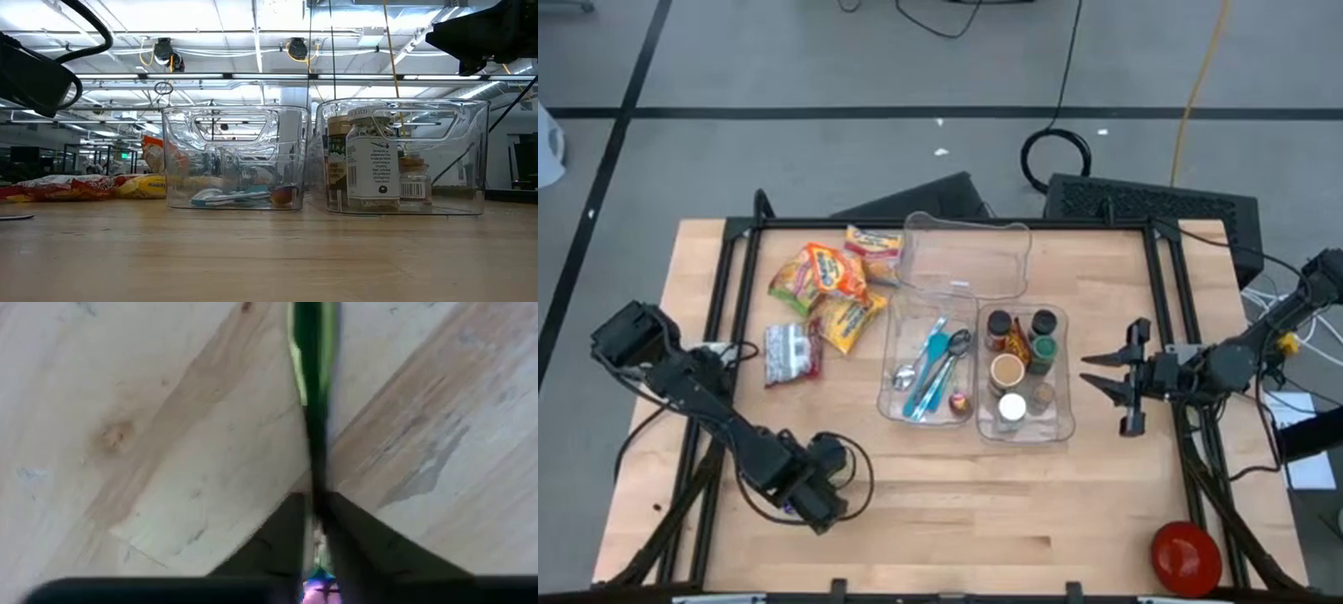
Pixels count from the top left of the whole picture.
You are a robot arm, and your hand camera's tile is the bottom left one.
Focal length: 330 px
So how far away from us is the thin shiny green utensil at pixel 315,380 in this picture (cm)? Around 8.3 cm.
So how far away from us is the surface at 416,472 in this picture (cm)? Around 9.6 cm.
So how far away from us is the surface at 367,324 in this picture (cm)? Around 8.2 cm.
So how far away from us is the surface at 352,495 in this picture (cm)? Around 9.5 cm.
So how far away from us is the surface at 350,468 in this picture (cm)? Around 9.2 cm.
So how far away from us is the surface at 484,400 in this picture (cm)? Around 8.9 cm.
